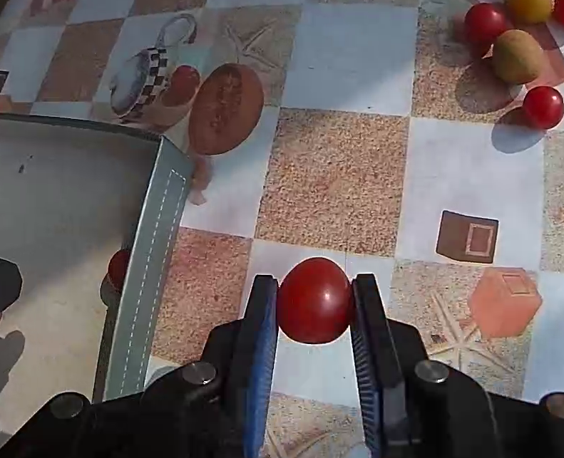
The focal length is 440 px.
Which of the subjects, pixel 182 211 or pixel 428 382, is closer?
pixel 428 382

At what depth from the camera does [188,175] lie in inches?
8.31

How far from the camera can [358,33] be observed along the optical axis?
0.208 metres

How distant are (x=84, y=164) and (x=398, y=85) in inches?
7.05

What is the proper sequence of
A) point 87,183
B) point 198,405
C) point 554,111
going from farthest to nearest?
point 87,183, point 554,111, point 198,405

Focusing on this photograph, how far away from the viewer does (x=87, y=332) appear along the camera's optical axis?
213 millimetres

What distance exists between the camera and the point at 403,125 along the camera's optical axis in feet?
0.629

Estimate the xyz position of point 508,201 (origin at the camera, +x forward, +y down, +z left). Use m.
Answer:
(0.171, -0.010, -0.097)

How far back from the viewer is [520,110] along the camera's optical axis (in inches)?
6.94

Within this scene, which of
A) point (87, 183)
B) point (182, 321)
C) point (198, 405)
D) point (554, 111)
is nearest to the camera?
point (198, 405)

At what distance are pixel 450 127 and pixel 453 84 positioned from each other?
0.023 metres

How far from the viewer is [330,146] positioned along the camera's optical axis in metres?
0.199

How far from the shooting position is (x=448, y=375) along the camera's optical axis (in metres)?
0.078

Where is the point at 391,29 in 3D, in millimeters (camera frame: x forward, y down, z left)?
(203, -102, -56)

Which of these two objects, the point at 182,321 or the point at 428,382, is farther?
the point at 182,321

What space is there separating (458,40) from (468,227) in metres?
0.096

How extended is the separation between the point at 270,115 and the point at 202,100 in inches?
1.66

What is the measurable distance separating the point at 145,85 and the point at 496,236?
205mm

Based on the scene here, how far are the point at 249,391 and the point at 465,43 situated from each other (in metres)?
0.192

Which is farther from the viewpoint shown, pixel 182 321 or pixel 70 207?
pixel 70 207

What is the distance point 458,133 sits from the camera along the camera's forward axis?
0.602 ft

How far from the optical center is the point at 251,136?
213mm

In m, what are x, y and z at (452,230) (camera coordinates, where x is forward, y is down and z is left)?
(0.177, 0.002, -0.072)
